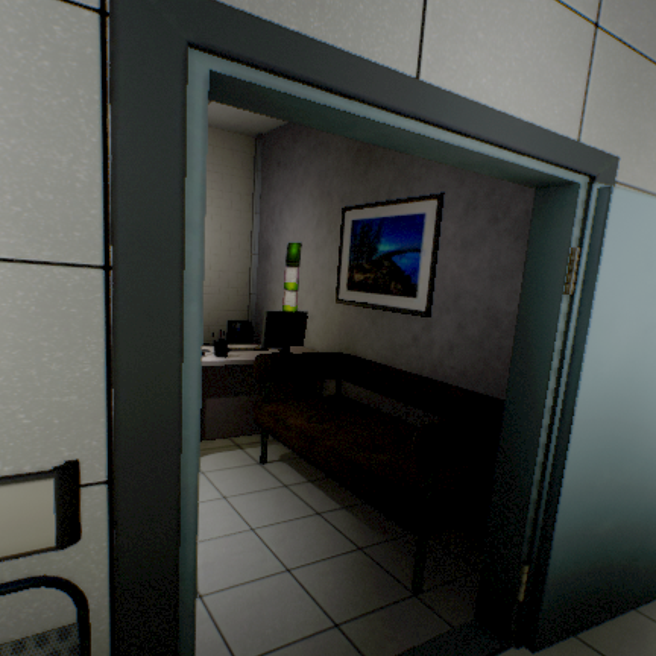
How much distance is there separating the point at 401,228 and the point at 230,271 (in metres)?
3.08

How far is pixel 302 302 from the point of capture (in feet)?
17.6

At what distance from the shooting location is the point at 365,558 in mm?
2800

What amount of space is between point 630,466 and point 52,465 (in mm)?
2360

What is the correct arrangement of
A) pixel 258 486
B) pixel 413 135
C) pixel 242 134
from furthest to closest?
pixel 242 134 → pixel 258 486 → pixel 413 135

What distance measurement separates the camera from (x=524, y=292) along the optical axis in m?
2.11

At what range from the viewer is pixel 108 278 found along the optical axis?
1.07 m

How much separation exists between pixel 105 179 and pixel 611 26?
1.91 meters

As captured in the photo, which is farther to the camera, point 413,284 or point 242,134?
point 242,134

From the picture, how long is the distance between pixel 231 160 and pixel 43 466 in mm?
5785

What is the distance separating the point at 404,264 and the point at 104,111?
3.09 metres

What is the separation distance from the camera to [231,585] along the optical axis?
247 cm

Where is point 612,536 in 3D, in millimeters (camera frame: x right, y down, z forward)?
(1369, 1008, 2220)

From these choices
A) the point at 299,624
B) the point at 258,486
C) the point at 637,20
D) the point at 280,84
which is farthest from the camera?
the point at 258,486

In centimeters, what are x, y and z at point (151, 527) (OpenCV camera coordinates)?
(-43, 49, 115)

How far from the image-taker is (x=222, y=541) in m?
2.89

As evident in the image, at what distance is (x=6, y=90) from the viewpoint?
3.13 ft

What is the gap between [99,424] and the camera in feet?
3.59

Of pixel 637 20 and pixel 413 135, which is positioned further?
pixel 637 20

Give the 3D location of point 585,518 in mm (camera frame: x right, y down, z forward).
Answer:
(1162, 865, 2095)

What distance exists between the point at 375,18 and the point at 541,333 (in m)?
1.32

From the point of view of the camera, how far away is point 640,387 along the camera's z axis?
2143 millimetres

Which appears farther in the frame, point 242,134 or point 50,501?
point 242,134
